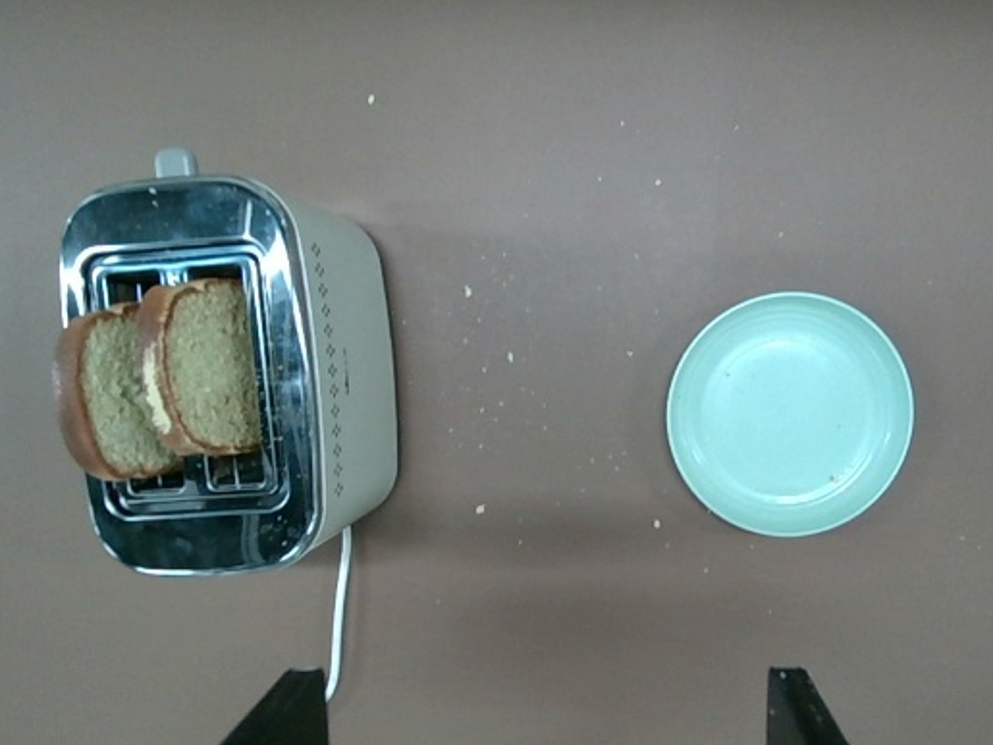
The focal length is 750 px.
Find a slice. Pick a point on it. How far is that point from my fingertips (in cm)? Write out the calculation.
Where the fingertips would meet: at (549, 682), depth ≈ 16.4 cm
Slice: at (197, 361), depth ≈ 43.8 cm
Ahead = object depth - fingertip depth = 43.8 - 16.4 = 27.4 cm
Right of the fingertips ≈ -22.5 cm
Down from the fingertips ≈ -8.5 cm
Total distance = sqrt(ahead^2 + right^2 + down^2) = sqrt(27.4^2 + (-22.5)^2 + (-8.5)^2) = 36.5 cm
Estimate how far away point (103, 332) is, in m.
0.433
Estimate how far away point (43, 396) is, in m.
0.651
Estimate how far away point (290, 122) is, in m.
0.625
